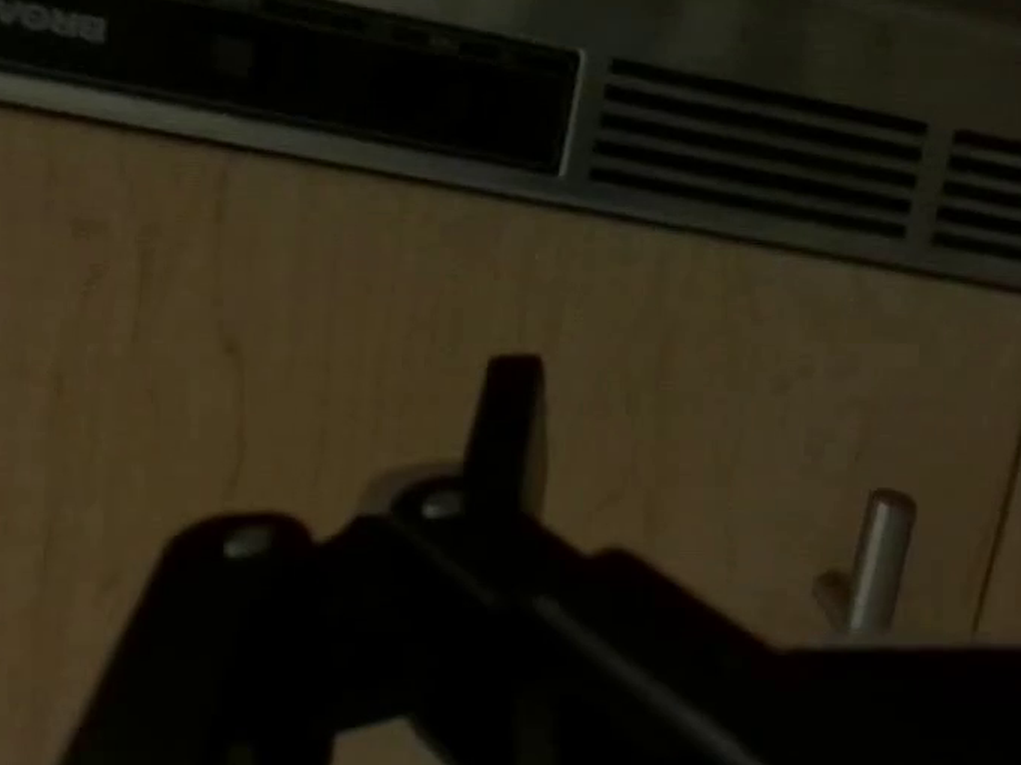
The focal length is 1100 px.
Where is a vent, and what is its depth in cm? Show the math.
Position in the image: (714, 143)
Edges: (598, 119), (914, 183)
Size in the image = sqrt((914 - 598)^2 + (183 - 119)^2) = 322 px
Real size ≈ 8.1 cm
Depth = focal length * real size / size in the image = 1100 * 8.1 / 322 = 27.7 cm
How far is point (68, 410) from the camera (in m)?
0.26
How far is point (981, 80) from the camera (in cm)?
27.2
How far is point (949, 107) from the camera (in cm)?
27.2
